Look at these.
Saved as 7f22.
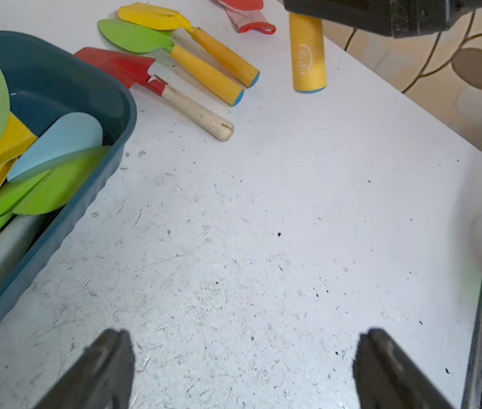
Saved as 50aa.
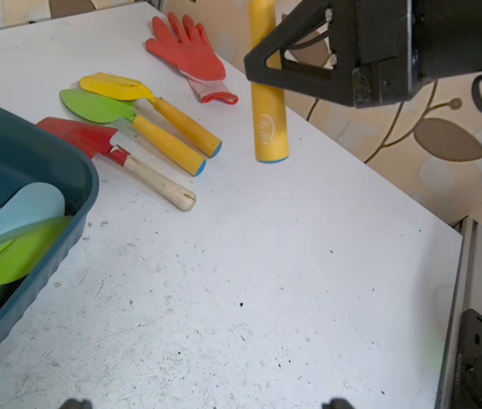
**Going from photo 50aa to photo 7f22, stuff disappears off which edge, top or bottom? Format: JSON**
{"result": "top"}

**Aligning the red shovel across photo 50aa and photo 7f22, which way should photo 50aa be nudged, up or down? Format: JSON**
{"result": "up"}

